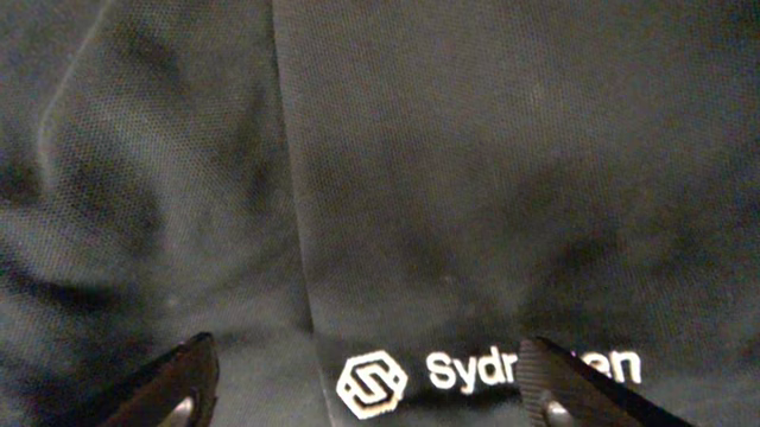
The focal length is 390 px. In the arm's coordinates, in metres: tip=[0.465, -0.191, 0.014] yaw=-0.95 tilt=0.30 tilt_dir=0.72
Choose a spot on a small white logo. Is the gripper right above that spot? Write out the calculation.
Small white logo: at (373, 378)
Spot straight below the gripper: (377, 326)
Gap right in the picture ~ -0.001 m
Gap up in the picture ~ -0.015 m
Picture right, in the arm's axes = (cos(yaw), sin(yaw)) = (cos(-0.95), sin(-0.95)) = (0.582, -0.813)
Picture up, in the arm's axes = (-sin(yaw), cos(yaw)) = (0.813, 0.582)
Move = gap right * picture right + gap up * picture up = -0.001 * (0.582, -0.813) + (-0.015) * (0.813, 0.582) = (-0.013, -0.008) m
New position = tip + move = (0.465, -0.191) + (-0.013, -0.008) = (0.452, -0.199) m
Length of the move = sqrt((-0.013)**2 + (-0.008)**2) = 0.015 m
Lined up (within 0.02 m)? 0.015 < 0.02, so yes
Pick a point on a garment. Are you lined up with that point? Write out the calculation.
Garment: at (334, 182)
Spot straight below the gripper: (377, 326)
Gap right in the picture ~ -0.013 m
Gap up in the picture ~ 0.041 m
Picture right, in the arm's axes = (cos(yaw), sin(yaw)) = (cos(-0.95), sin(-0.95)) = (0.582, -0.813)
Picture up, in the arm's axes = (-sin(yaw), cos(yaw)) = (0.813, 0.582)
Move = gap right * picture right + gap up * picture up = -0.013 * (0.582, -0.813) + 0.041 * (0.813, 0.582) = (0.026, 0.034) m
New position = tip + move = (0.465, -0.191) + (0.026, 0.034) = (0.491, -0.157) m
Length of the move = sqrt(0.026**2 + 0.034**2) = 0.043 m
Lined up (within 0.02 m)? 0.043 >= 0.02, so no
